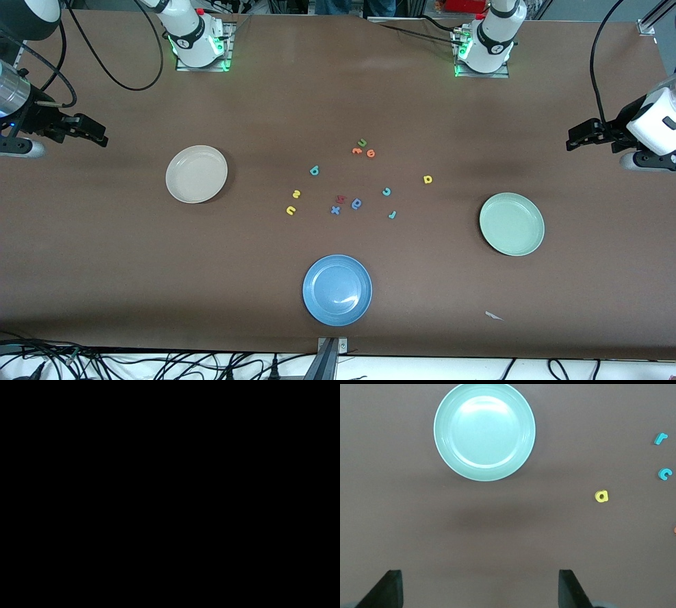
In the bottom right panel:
In the pointing direction, the distance still to close between the jaws and the green plate at x=485, y=431 is 0.38 metres.
